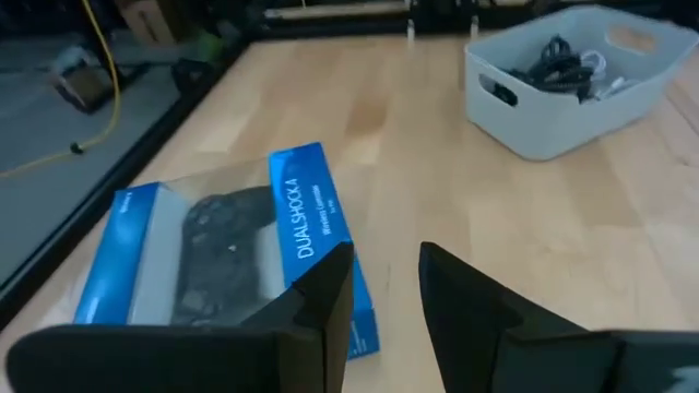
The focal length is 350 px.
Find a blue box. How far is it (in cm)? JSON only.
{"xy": [132, 294], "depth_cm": 22.3}
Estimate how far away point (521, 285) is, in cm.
26.7
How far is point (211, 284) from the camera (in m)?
0.23
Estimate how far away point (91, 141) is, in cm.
229.0
